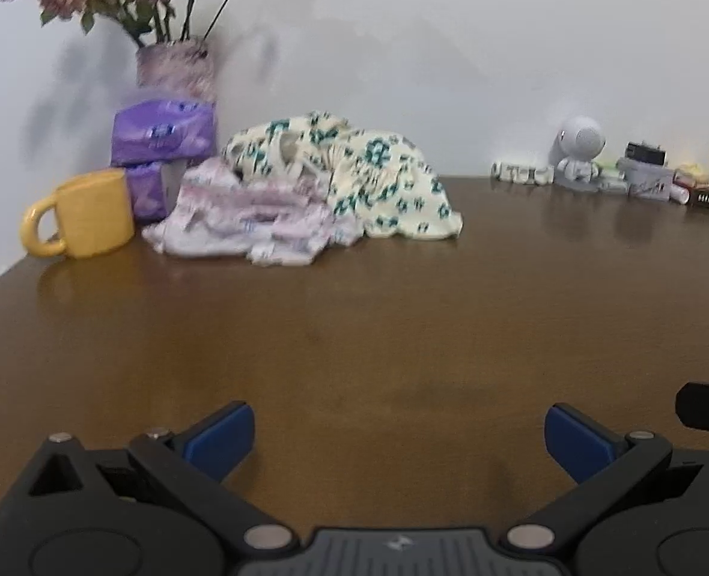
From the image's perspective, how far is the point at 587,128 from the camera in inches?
25.83

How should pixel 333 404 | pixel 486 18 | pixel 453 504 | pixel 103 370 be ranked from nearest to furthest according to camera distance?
pixel 453 504, pixel 333 404, pixel 103 370, pixel 486 18

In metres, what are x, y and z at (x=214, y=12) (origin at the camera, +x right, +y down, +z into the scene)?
(-0.249, -0.462, 0.631)

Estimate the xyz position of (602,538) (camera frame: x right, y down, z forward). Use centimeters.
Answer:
(3.7, 3.8, 5.3)

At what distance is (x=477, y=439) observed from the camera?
0.199m

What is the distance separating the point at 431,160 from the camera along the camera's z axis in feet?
2.465

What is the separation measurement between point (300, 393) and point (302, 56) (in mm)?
623

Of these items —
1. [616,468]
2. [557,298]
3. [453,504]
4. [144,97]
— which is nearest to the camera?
[616,468]

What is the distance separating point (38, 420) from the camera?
0.672 feet

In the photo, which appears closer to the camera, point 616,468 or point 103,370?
point 616,468

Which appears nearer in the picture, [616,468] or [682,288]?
[616,468]

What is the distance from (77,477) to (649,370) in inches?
11.59

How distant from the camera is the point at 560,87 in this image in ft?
2.272

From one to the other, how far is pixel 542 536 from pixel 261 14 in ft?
2.578

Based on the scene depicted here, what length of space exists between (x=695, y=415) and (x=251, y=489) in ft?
0.667

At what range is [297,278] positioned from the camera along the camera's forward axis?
0.369 metres

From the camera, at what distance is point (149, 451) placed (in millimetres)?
87

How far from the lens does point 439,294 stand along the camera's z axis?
33.8 centimetres

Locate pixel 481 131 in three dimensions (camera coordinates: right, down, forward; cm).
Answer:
(21.7, -27.5, 73.0)

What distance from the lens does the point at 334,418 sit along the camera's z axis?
216 mm

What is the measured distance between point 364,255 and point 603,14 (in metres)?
0.689

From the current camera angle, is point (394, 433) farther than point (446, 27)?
No

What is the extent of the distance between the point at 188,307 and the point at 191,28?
1.887ft
